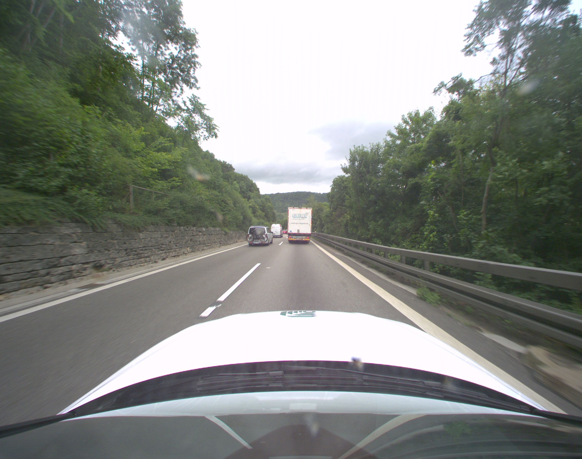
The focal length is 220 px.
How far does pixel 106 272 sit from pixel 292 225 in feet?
54.0

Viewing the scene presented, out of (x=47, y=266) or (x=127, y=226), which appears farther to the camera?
(x=127, y=226)

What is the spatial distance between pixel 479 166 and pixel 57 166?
55.2ft

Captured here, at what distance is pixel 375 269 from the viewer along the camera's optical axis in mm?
8461

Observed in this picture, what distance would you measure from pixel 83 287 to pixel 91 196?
3.38 meters

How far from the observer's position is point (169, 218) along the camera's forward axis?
38.2 feet

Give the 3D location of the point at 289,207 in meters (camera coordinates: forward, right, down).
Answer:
(22.44, -0.56, -2.09)

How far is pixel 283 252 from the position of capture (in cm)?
1463

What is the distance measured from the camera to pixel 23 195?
18.0ft

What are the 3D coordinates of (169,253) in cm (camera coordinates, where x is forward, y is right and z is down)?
(1100, -634, 128)

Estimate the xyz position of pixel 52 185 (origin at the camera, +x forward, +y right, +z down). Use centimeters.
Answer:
(604, -674, -116)

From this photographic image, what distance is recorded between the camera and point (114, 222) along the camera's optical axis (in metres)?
8.16

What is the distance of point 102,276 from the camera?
700 cm

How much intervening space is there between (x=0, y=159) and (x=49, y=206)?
134 cm

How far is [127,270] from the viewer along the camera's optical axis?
8085mm

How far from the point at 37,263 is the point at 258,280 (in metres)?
5.48

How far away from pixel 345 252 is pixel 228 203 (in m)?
14.9

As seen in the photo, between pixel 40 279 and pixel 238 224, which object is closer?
pixel 40 279

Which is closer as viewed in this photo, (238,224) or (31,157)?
(31,157)

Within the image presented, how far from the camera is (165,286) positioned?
593cm

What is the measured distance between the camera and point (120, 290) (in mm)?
5697

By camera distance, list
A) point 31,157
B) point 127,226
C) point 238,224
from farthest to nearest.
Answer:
point 238,224, point 127,226, point 31,157

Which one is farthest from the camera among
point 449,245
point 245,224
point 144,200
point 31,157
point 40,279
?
point 245,224
